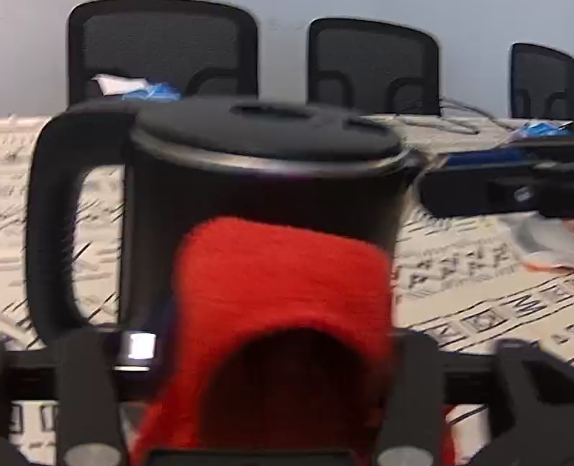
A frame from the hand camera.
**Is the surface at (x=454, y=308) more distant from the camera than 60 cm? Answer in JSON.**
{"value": false}

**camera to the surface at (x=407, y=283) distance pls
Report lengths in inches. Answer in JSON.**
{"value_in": 18.5}

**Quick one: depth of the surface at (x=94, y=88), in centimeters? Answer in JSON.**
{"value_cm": 106.5}

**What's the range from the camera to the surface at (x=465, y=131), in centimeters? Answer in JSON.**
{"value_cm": 121.7}

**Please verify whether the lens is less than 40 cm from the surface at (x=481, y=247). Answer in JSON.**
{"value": false}

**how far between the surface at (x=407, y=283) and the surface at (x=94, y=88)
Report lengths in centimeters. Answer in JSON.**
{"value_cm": 86.5}

